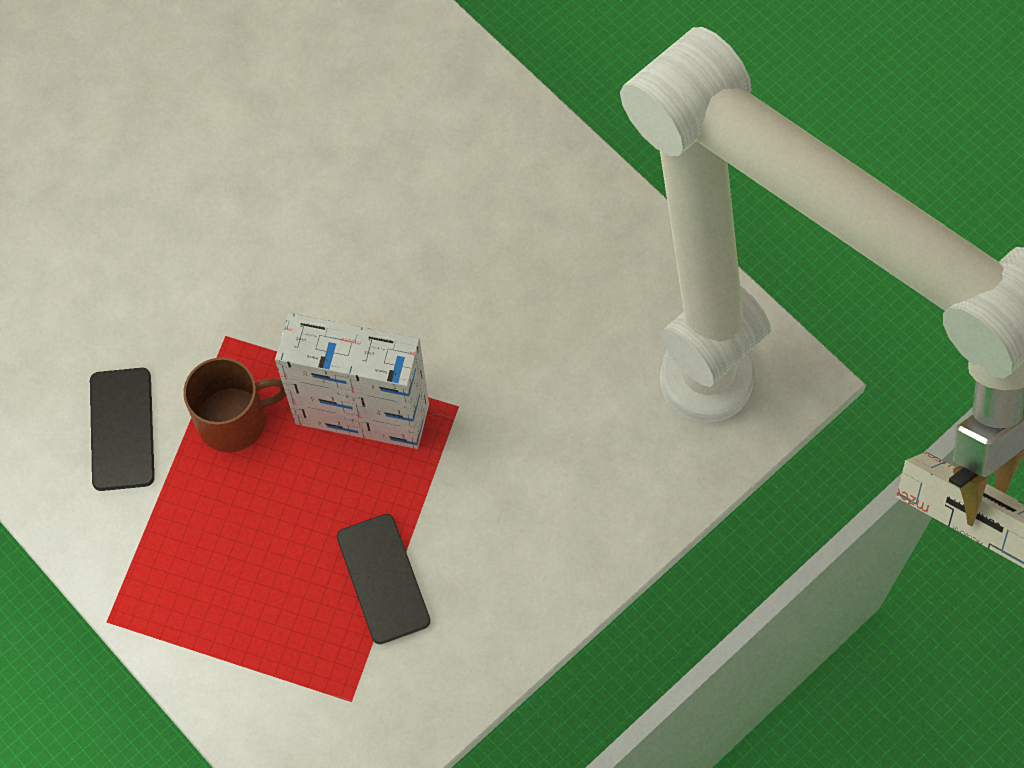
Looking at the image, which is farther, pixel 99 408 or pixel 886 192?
pixel 99 408

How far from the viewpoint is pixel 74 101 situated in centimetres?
267.5

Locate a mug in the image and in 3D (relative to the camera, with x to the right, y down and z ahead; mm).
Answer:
[228,403], at (-356, 24, 2502)

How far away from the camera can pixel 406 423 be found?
2.402 meters

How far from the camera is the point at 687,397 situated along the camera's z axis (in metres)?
2.464

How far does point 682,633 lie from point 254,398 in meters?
0.943

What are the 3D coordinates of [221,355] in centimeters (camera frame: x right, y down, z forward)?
(-36.9, -3.6, 253.1)

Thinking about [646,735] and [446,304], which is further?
[446,304]

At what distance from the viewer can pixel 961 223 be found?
331.5 centimetres

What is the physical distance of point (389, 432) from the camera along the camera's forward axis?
2.445m

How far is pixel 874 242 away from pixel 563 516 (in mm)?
653

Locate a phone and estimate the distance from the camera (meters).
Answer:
(121, 429), 2.488 meters

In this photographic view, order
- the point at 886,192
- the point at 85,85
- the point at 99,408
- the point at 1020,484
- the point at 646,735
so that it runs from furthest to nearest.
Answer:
the point at 1020,484 > the point at 85,85 > the point at 99,408 > the point at 646,735 > the point at 886,192

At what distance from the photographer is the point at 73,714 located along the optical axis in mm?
3025

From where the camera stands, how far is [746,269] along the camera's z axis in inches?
129.49

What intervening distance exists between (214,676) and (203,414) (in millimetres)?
335

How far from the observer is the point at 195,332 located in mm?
2545

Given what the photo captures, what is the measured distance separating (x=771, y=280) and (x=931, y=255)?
4.431 ft

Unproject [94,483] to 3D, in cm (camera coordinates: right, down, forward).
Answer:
(-51.5, 12.3, 246.1)
